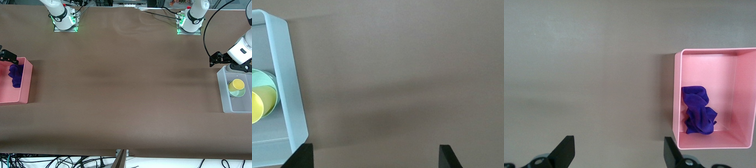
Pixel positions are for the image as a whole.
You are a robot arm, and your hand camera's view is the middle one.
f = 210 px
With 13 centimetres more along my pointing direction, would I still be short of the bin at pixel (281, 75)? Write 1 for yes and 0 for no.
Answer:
1
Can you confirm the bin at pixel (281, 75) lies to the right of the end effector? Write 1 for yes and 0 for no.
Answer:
0
